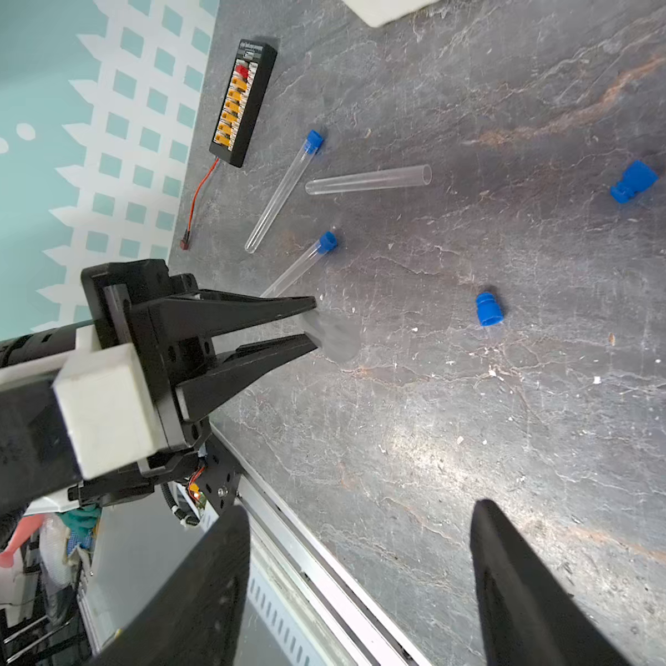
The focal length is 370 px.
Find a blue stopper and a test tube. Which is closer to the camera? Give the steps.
Blue stopper: pixel (639, 176), depth: about 21.6 cm
Test tube: pixel (313, 142), depth: about 40.4 cm
Depths: 21.6 < 40.4
Answer: blue stopper
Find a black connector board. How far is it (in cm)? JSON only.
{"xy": [254, 61], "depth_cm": 47.6}
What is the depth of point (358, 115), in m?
0.377
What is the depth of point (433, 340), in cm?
30.5
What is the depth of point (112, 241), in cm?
64.8
